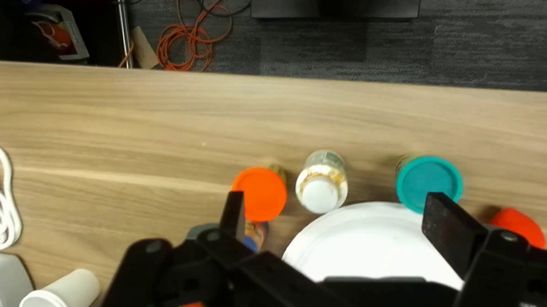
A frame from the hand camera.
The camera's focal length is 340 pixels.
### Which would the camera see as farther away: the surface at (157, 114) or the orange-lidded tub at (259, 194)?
the surface at (157, 114)

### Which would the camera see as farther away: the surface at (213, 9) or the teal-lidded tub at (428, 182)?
the surface at (213, 9)

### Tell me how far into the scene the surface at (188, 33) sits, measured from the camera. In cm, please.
~142.4 centimeters

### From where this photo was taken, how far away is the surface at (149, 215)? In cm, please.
~39.4 centimeters

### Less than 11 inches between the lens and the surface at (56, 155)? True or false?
false

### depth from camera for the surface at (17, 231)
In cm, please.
~42.6 centimeters

